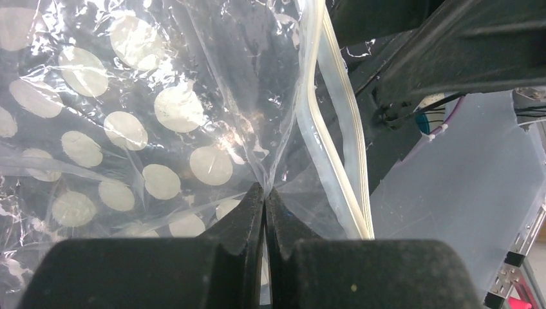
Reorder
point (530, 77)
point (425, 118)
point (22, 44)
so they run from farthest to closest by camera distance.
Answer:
point (425, 118) > point (22, 44) > point (530, 77)

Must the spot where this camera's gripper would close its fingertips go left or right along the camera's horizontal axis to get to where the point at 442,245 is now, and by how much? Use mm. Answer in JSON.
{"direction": "right", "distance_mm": 24}

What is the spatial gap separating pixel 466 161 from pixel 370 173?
24.8 cm

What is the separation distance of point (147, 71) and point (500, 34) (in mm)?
248

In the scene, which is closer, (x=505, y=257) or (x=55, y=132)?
(x=55, y=132)

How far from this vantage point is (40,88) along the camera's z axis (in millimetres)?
219

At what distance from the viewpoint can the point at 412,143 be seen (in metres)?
0.430

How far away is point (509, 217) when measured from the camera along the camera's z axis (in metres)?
0.586

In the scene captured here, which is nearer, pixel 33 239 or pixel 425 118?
pixel 33 239

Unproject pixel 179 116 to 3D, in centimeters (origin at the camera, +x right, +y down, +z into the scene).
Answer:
(-8.3, -3.8, 26.2)

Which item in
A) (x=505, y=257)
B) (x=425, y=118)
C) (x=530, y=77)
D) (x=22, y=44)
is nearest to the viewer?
(x=530, y=77)

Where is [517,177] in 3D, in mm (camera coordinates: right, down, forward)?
(548, 45, 602)

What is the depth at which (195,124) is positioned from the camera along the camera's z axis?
0.267m

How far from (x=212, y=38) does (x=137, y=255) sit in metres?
0.272

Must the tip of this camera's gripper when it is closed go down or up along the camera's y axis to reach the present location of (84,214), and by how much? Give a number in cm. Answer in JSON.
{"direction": "down", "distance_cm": 3.1}

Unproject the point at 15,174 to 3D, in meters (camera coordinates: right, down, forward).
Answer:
(-0.197, 0.013, 0.214)

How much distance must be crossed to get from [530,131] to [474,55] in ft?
2.384

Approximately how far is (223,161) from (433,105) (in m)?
0.368

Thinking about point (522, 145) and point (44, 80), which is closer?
point (44, 80)

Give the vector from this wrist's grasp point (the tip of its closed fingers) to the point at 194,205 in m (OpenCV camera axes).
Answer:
(-0.069, 0.029, 0.121)

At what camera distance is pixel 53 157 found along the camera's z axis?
22.6cm

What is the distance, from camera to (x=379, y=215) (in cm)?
39.8

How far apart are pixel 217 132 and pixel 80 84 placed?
0.122 metres

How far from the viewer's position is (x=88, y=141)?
0.234 m

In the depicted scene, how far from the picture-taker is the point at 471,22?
0.337ft

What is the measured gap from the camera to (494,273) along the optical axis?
1.836ft

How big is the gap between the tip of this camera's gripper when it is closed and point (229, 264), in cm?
10.7
